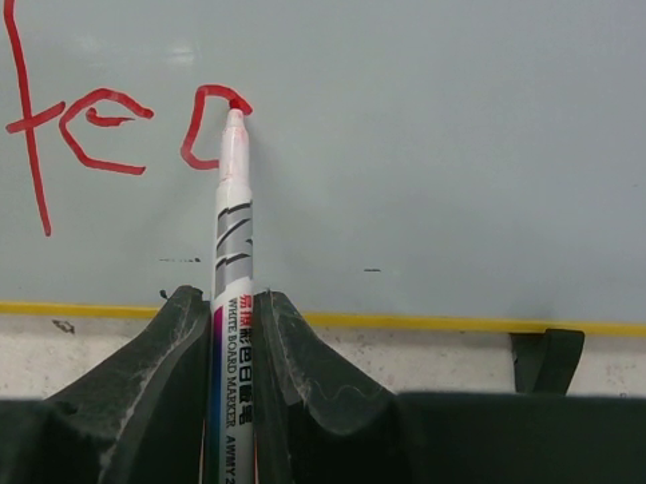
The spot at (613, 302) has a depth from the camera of 22.9cm.
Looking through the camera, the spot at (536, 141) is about 18.4cm away.
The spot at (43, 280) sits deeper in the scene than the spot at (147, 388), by 12.3cm.
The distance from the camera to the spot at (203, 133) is 17.2cm.
